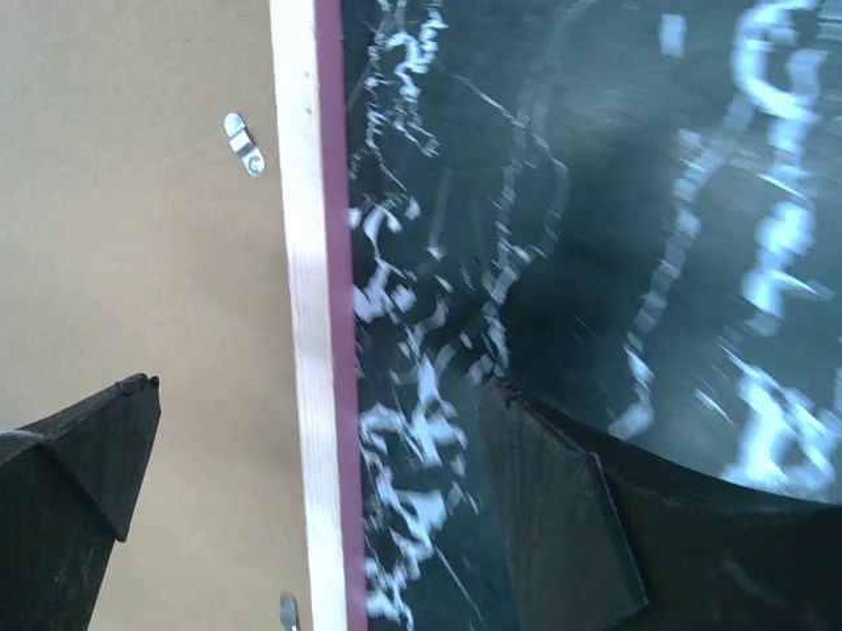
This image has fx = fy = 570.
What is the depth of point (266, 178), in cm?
20.2
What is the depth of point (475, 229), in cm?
18.3
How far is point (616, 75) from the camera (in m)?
0.157
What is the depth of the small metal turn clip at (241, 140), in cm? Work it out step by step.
Actual span ≈ 2.4 cm
Endpoints: (227, 114), (259, 175)
Span in pixels = √((259 − 227)² + (175 − 114)²) = 69 px
Depth = focal length × actual span / span in pixels = 570 × 2.4 / 69 = 19.8 cm
